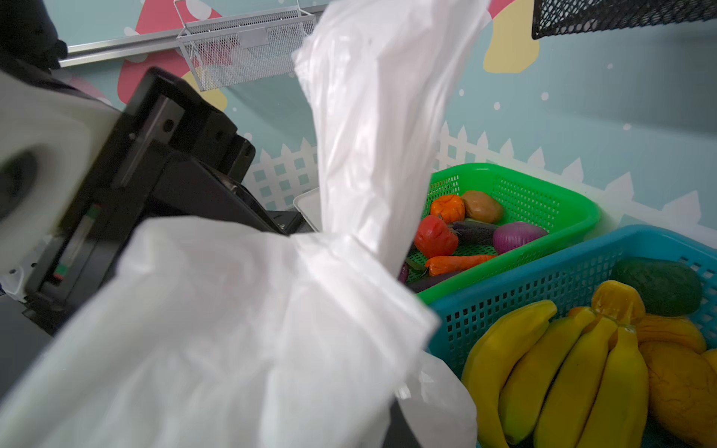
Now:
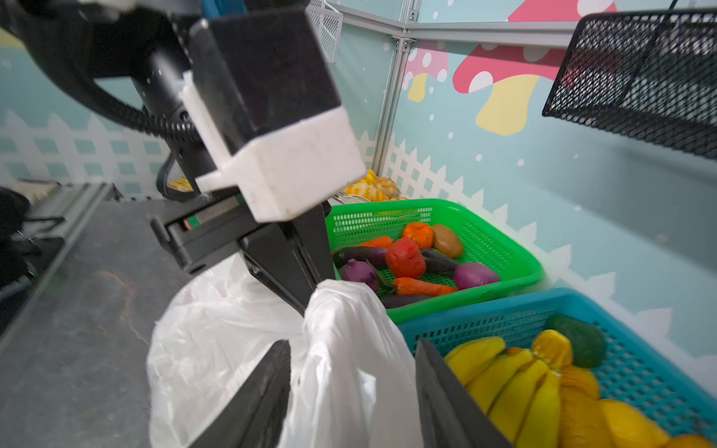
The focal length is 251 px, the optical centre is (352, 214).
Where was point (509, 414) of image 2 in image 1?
[579, 384]
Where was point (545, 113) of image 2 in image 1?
[535, 35]
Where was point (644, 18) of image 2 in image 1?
out of view
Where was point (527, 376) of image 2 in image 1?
[594, 338]
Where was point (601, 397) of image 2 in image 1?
[708, 347]
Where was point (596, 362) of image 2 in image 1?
[690, 306]
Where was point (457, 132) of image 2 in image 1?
[467, 87]
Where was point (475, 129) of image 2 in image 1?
[485, 77]
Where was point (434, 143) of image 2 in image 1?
[446, 107]
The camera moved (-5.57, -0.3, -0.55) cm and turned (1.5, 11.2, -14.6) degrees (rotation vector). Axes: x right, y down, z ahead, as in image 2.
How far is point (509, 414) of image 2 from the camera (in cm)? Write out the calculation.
In image 1: (579, 384)
Lens distortion: small, but non-square pixels can throw off triangulation
Depth by eye ≈ 29.7 cm
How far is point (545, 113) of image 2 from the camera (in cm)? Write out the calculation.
In image 1: (535, 35)
Lens distortion: small, but non-square pixels can throw off triangulation
Depth by eye ≈ 27.1 cm
